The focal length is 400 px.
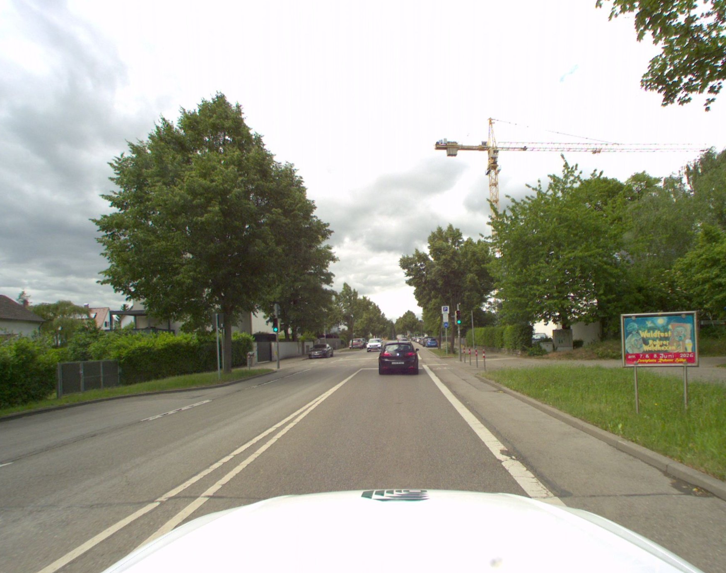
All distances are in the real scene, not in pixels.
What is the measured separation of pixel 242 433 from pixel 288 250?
1390cm

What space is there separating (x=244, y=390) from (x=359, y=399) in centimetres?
561

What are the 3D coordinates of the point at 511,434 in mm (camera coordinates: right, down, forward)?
(2324, 2276, 5914)

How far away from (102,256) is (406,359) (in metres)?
13.9

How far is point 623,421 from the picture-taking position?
5.72 m

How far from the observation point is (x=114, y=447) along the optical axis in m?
6.25

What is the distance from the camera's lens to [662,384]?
842 cm

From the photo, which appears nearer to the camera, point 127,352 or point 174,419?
point 174,419

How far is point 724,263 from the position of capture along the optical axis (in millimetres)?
14994

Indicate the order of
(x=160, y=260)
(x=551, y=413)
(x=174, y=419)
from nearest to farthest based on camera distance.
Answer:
1. (x=551, y=413)
2. (x=174, y=419)
3. (x=160, y=260)

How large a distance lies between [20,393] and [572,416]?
66.1 feet

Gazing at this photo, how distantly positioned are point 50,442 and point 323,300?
40.9m

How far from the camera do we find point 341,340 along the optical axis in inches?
2963

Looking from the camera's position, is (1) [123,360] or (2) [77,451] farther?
(1) [123,360]

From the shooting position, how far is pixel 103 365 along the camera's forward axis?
21.4 meters

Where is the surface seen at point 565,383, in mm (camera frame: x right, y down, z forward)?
(4967, 2328, 9299)

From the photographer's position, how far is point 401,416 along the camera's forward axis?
7.60 meters

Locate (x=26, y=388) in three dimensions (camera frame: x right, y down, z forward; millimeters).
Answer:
(-13747, 4192, 17043)

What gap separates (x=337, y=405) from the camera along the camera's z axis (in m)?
9.14

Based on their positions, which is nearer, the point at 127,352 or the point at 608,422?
the point at 608,422

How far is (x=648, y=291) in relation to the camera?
75.1ft

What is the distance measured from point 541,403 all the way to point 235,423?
245 inches

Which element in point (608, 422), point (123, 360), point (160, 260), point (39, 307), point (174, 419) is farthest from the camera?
point (39, 307)
